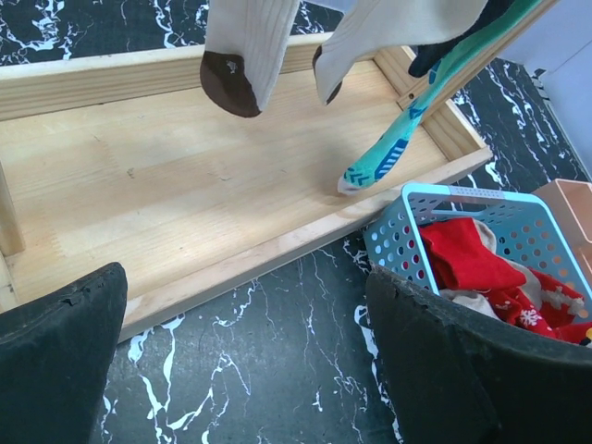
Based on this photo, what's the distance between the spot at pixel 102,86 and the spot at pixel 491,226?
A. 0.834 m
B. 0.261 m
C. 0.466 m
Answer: C
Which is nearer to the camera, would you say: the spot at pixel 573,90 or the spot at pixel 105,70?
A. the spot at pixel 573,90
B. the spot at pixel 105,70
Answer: B
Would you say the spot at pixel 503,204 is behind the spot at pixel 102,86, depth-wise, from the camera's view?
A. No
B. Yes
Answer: B
